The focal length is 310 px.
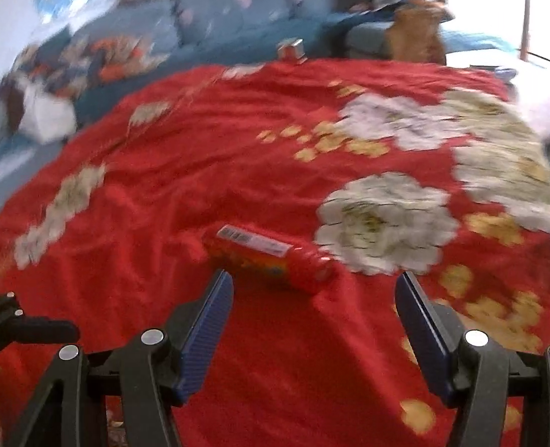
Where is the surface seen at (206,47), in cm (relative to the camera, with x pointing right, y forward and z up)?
(-49.0, 175.7, 114.0)

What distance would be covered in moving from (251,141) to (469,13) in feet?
8.214

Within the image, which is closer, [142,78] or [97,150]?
[97,150]

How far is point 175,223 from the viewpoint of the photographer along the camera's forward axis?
0.278 meters

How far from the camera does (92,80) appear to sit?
5.105 feet

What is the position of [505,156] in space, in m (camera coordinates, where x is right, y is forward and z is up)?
(0.234, 0.243, 0.066)

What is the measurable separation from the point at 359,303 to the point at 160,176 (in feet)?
0.875

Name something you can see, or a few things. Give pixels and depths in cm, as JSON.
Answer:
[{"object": "brown bag", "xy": [416, 34], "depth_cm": 69.2}, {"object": "small can", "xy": [292, 49], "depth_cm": 71.6}, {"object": "blue sofa", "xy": [225, 17], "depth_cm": 200.6}]

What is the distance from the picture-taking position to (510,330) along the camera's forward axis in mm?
138

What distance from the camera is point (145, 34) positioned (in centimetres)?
187.4

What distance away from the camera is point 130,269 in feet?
0.808

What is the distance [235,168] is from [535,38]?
2333mm

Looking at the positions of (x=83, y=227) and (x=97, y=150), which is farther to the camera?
(x=97, y=150)

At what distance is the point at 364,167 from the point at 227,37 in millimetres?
2158

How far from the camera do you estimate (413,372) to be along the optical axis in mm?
143

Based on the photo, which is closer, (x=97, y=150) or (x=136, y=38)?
(x=97, y=150)

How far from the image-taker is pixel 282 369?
164 millimetres

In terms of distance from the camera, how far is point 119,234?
0.276 m
